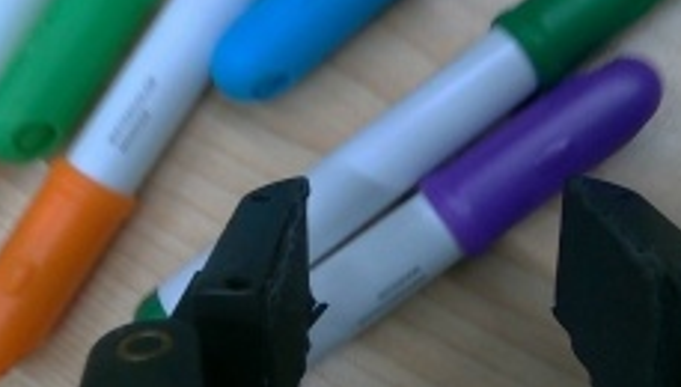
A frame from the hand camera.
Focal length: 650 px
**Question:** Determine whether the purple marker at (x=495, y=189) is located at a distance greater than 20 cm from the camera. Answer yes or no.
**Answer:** no

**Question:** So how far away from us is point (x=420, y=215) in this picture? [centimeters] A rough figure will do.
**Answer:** Close to 12 cm.

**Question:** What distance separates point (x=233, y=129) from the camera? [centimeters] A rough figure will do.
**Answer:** Roughly 14 cm from the viewpoint.

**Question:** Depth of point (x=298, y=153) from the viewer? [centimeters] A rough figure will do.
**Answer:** 13 cm, roughly.

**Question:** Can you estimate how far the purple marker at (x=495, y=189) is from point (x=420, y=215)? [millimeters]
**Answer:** My estimate is 14 mm.

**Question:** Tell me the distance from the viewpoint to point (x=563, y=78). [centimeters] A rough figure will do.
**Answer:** It's about 12 cm away.

